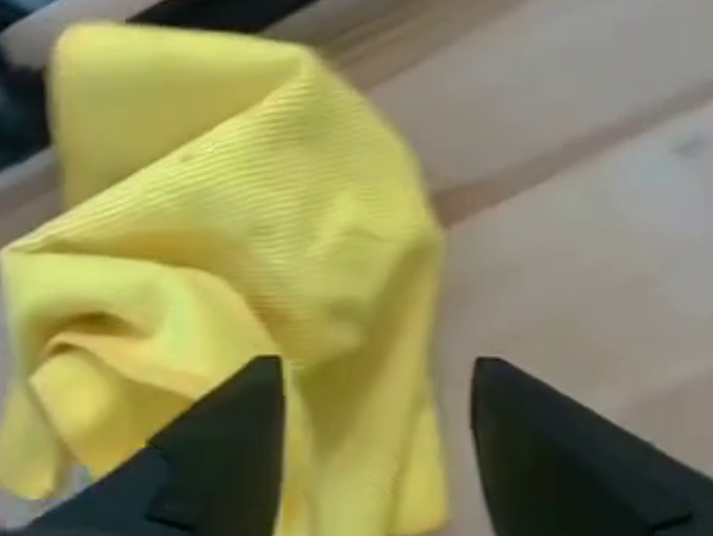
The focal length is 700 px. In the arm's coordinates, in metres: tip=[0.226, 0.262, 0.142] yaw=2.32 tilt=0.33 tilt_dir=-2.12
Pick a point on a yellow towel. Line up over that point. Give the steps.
Yellow towel: pixel (243, 243)
Going straight down, the gripper lands at: (389, 319)
Error right in the image ≈ -0.043 m
Error up in the image ≈ 0.025 m
Image right, in the arm's axes = (cos(yaw), sin(yaw)) = (cos(2.32), sin(2.32)) = (-0.681, 0.732)
Image up, in the arm's axes = (-sin(yaw), cos(yaw)) = (-0.732, -0.681)
Move = error right × image right + error up × image up = -0.043 × (-0.681, 0.732) + 0.025 × (-0.732, -0.681) = (0.011, -0.049) m
New position = tip + move = (0.226, 0.262) + (0.011, -0.049) = (0.237, 0.213) m
Length of the move = √(0.011² + (-0.049)²) = 0.050 m
Already lined up (within 0.02 m)? 0.050 ≥ 0.02, so no
